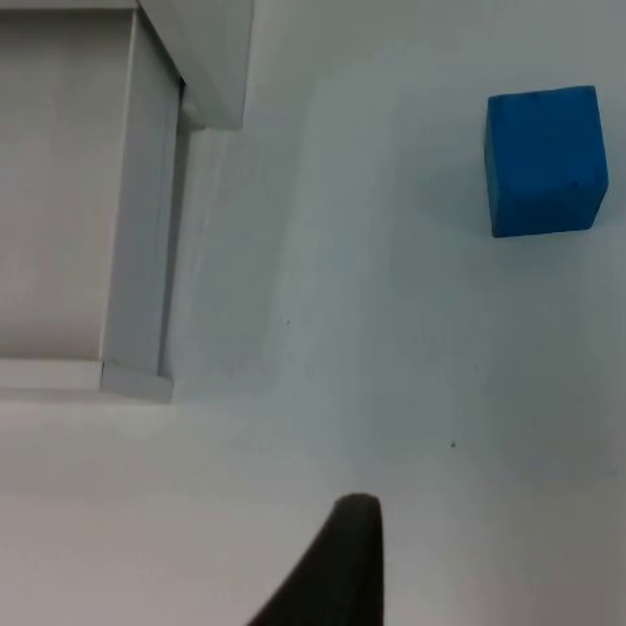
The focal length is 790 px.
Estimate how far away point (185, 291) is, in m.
0.397
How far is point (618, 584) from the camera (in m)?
0.344
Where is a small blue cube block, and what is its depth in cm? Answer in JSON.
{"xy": [543, 144], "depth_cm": 35.5}
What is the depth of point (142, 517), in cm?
36.4
